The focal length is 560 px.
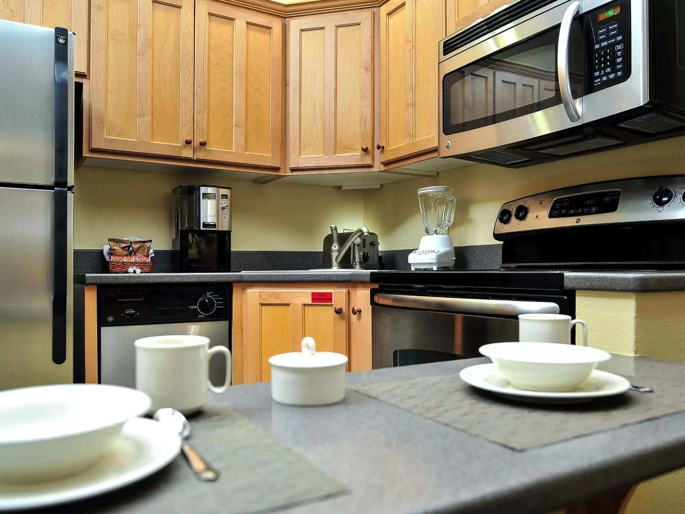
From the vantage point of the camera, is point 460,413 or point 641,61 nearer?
point 460,413

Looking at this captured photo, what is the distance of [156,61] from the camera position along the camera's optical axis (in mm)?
2565

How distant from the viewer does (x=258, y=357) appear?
2.48 m

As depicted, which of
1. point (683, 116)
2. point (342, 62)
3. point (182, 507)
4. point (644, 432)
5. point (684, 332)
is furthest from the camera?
point (342, 62)

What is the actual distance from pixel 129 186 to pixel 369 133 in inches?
49.4

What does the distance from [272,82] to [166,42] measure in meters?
0.54

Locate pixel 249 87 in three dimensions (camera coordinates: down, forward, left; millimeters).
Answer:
(-850, 2783, 465)

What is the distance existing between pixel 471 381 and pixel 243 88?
2.40 meters

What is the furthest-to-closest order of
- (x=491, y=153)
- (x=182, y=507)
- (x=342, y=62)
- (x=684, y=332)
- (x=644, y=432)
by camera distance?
(x=342, y=62) → (x=491, y=153) → (x=684, y=332) → (x=644, y=432) → (x=182, y=507)

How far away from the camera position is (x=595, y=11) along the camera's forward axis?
1667 mm

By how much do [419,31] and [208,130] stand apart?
109 centimetres

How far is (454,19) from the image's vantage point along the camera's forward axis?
233 centimetres

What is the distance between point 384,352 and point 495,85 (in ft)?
3.63

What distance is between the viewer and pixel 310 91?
2.86 metres

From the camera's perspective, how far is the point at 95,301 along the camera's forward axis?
2230 millimetres

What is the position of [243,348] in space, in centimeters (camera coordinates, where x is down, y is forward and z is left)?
(41, 247, 44)

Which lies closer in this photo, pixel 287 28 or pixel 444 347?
pixel 444 347

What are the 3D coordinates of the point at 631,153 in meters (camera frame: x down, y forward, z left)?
(-0.37, 1.98, -1.03)

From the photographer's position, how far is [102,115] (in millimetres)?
2441

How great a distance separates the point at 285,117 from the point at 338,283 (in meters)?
0.99

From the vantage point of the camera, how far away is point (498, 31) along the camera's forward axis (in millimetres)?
2032

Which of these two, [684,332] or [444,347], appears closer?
[684,332]

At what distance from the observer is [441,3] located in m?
2.39
